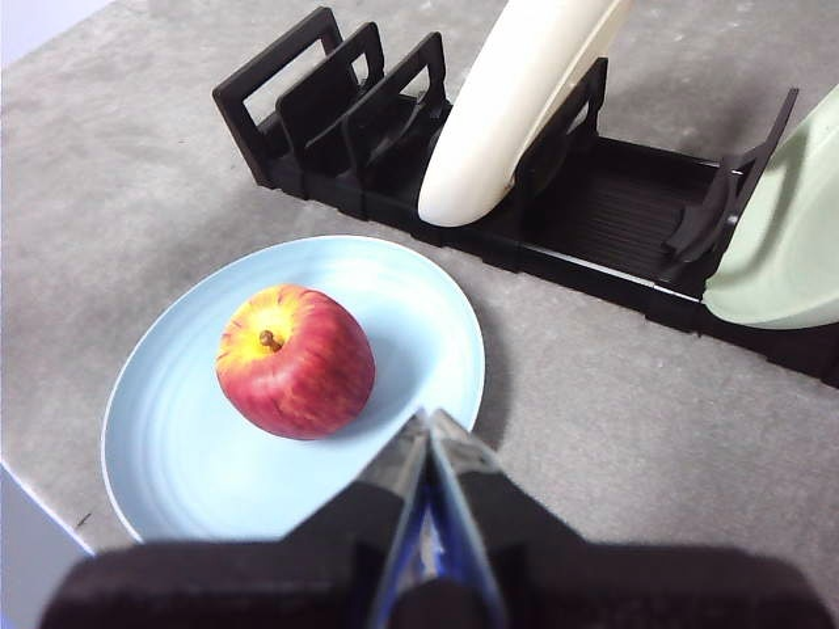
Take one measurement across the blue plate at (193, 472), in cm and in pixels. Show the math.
Physical span ≈ 19.6 cm
Edge pixels: (107, 484), (455, 285)
Apparent span = √((455 − 107)² + (484 − 285)²) = 401 px
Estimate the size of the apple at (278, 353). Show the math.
Physical span ≈ 7.4 cm
Edge pixels: (225, 327), (367, 398)
Apparent span = √((367 − 225)² + (398 − 327)²) = 159 px
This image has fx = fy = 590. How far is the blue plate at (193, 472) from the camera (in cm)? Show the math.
Depth = focal length × physical span ÷ apparent span = 590 × 19.6 ÷ 401 = 28.8 cm
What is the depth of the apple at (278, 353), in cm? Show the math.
Depth = focal length × physical span ÷ apparent span = 590 × 7.4 ÷ 159 = 27.5 cm
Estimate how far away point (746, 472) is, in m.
0.258
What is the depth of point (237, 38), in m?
0.596
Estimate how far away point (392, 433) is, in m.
0.296
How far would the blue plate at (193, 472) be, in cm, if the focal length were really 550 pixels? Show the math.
Depth = focal length × physical span ÷ apparent span = 550 × 19.6 ÷ 401 = 26.9 cm
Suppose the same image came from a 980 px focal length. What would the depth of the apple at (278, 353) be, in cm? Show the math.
Depth = focal length × physical span ÷ apparent span = 980 × 7.4 ÷ 159 = 45.6 cm
